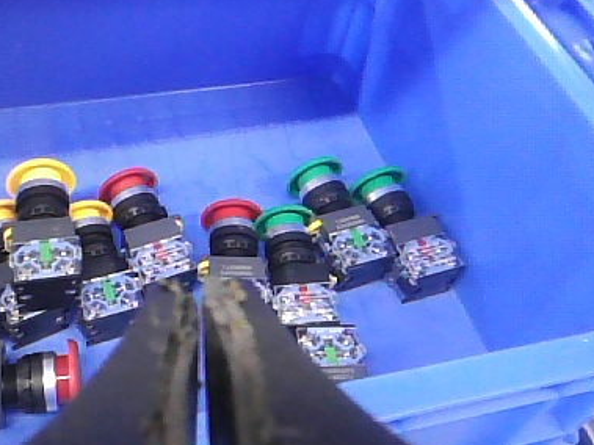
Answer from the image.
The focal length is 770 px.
- So how far away from us is the blue bin located at (217,30) in this picture? In inches, please. Roughly is fine. Answer in JSON.
- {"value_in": 21}
